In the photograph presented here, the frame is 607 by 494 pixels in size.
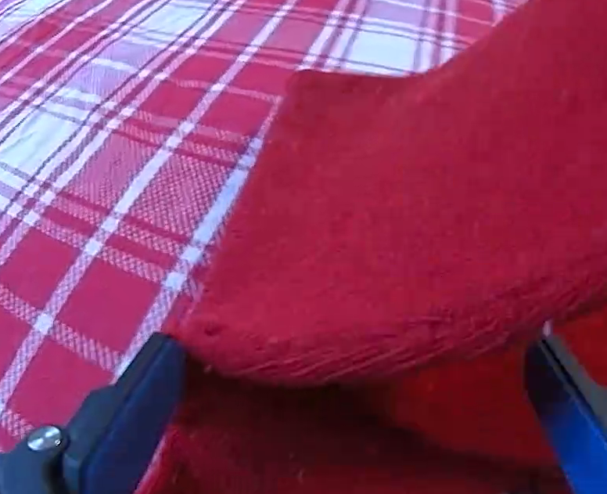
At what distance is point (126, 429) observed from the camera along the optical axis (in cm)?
8.3

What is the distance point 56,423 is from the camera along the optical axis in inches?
5.10

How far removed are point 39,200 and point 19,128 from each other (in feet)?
0.224

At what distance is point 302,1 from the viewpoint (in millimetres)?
326

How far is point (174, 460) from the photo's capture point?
0.399 feet

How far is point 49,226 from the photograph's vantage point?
182mm

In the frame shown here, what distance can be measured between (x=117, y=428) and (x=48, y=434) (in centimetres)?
1.4

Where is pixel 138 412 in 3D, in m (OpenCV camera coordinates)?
(-0.033, 0.033, 0.089)

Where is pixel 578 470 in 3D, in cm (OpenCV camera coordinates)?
(5.1, 4.4, 7.4)

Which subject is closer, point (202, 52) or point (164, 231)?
point (164, 231)

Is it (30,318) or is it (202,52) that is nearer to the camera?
(30,318)

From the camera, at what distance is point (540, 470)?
0.376 ft

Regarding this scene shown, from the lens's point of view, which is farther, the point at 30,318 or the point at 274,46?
the point at 274,46

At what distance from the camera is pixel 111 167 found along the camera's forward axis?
20.6cm

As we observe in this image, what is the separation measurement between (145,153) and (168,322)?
0.093m

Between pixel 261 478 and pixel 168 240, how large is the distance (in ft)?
0.316

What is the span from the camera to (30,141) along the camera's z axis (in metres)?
0.220

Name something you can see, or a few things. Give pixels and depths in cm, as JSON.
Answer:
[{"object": "red-and-white plaid bed", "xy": [53, 146], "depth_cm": 21.7}]
